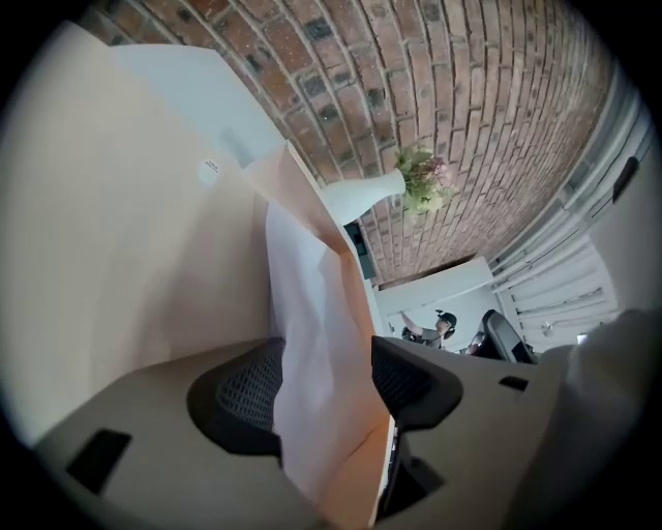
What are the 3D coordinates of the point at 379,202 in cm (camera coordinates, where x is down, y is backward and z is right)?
(-21.9, -55.1, 18.8)

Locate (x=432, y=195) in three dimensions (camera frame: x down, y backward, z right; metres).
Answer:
(-0.141, -0.286, 0.223)

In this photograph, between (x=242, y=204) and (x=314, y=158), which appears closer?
(x=242, y=204)

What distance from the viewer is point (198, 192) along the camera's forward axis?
0.086 metres

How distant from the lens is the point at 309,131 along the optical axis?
0.304 m

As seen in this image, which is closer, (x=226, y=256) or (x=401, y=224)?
(x=226, y=256)

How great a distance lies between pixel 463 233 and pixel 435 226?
0.367m

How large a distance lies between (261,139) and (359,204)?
230 millimetres

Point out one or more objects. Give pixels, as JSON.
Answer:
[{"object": "sheet", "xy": [311, 353]}]

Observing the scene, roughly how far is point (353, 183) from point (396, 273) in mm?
1242

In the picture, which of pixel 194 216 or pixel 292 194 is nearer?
pixel 194 216

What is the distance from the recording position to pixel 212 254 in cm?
9.1

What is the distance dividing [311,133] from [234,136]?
0.785 feet

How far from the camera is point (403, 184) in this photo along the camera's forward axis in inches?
11.85

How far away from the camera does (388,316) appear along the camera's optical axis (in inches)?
64.63

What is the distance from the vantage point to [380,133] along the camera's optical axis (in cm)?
32.2

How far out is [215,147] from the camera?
0.106 m

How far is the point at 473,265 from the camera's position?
4.229 feet
